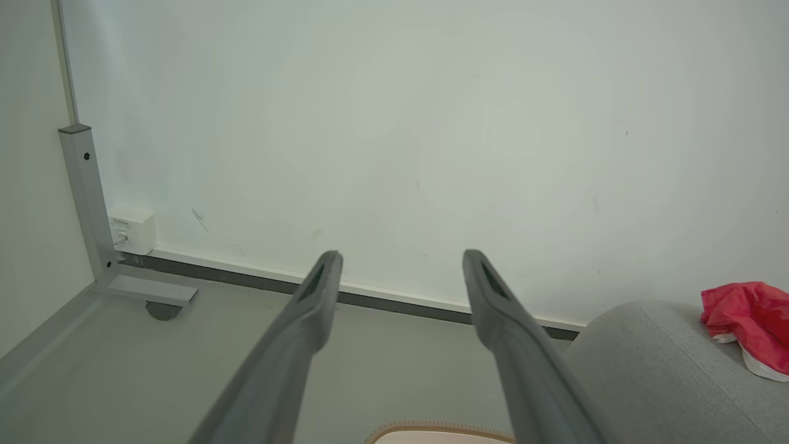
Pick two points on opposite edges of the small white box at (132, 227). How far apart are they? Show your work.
Real size: about 10.1 cm
Endpoints: (130, 209), (135, 253)
Size in pixels = sqrt((135 - 130)^2 + (253 - 209)^2) = 44 px
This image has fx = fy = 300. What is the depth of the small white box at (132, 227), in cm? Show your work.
Depth = focal length * real size / size in pixels = 300 * 10.1 / 44 = 68.9 cm
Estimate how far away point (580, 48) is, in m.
0.55
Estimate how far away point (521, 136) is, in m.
0.63
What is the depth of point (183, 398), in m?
0.51
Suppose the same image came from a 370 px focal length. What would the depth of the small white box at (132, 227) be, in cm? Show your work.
Depth = focal length * real size / size in pixels = 370 * 10.1 / 44 = 84.9 cm
